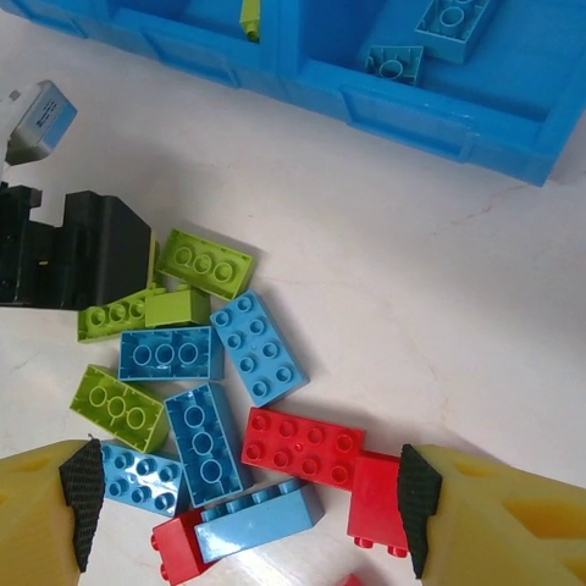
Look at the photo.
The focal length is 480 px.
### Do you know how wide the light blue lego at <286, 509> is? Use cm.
2.5 centimeters.

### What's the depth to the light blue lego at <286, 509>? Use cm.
24.4 centimeters.

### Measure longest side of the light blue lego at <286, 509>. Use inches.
2.7 inches.

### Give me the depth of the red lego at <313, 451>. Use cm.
25.8 centimeters.

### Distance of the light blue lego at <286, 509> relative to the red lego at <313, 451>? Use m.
0.033 meters.

